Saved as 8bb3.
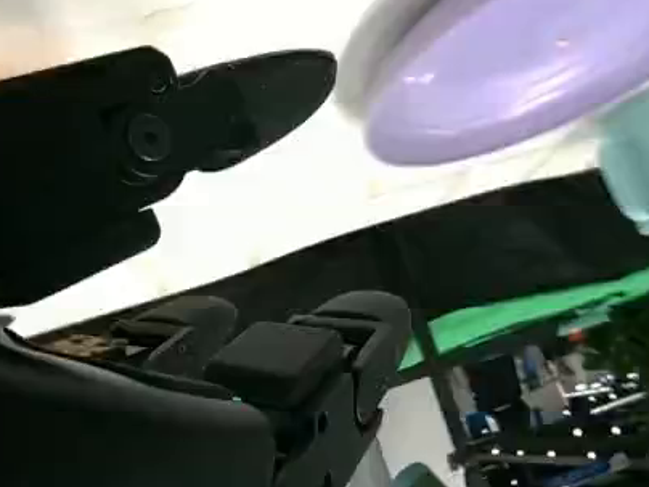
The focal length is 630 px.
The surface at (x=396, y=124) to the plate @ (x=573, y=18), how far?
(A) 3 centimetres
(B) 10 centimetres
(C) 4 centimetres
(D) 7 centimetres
B
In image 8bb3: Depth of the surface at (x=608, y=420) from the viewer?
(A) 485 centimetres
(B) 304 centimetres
A
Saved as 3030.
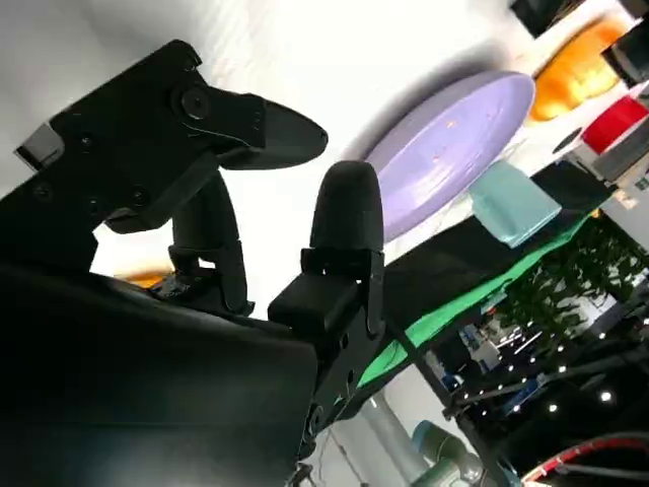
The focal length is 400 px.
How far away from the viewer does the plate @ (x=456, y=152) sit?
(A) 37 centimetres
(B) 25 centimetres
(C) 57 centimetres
A
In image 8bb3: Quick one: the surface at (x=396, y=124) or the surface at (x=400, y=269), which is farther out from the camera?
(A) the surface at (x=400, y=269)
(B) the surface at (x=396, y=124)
A
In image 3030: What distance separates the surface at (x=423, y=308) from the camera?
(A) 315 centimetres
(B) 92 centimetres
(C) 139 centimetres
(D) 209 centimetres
B
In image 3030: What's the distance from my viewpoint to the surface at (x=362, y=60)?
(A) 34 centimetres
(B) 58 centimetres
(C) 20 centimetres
C
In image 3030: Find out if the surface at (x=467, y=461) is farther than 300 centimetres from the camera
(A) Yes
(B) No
B
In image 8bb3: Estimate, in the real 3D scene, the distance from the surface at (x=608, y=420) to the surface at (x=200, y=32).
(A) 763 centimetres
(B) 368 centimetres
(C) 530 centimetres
C
